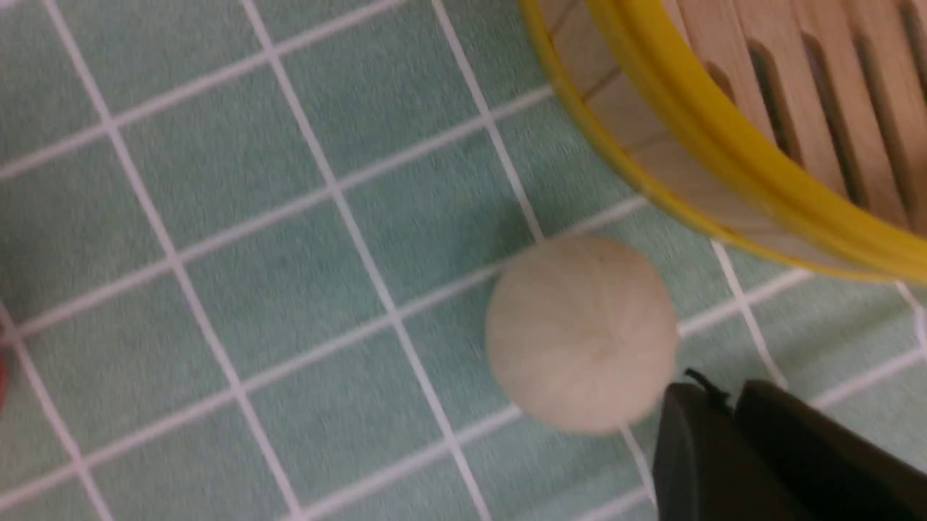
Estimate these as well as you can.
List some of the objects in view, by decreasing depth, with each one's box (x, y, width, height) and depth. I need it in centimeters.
1. beige round object: [486, 237, 193, 196]; 16.0 cm
2. yellow basket: [520, 0, 407, 283]; 14.1 cm

